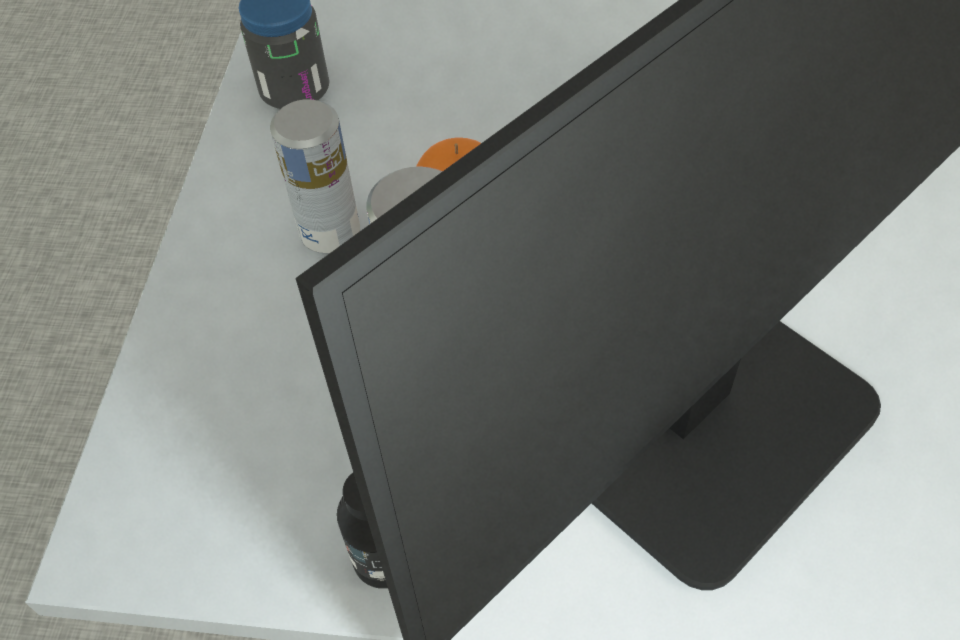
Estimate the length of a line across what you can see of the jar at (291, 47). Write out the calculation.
Physical size ≈ 6.8 cm
Edges: (248, 56), (321, 42)
Size in the image = √((321 - 248)² + (56 - 42)²) = 74 px
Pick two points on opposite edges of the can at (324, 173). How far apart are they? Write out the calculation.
Physical size ≈ 5.2 cm
Edges: (285, 184), (348, 167)
Size in the image = √((348 - 285)² + (184 - 167)²) = 65 px
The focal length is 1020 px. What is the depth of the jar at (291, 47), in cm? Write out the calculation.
Distance = focal length · physical size / size in the image = 1020 · 6.8 / 74 = 93.7 cm
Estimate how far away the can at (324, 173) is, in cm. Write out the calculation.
Distance = focal length · physical size / size in the image = 1020 · 5.2 / 65 = 81.6 cm
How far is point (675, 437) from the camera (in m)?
0.75
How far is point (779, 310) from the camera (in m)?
0.69
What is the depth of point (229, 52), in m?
2.37
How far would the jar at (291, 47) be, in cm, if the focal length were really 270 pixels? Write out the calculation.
Distance = focal length · physical size / size in the image = 270 · 6.8 / 74 = 24.8 cm
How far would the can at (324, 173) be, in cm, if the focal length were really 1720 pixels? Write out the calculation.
Distance = focal length · physical size / size in the image = 1720 · 5.2 / 65 = 137.6 cm
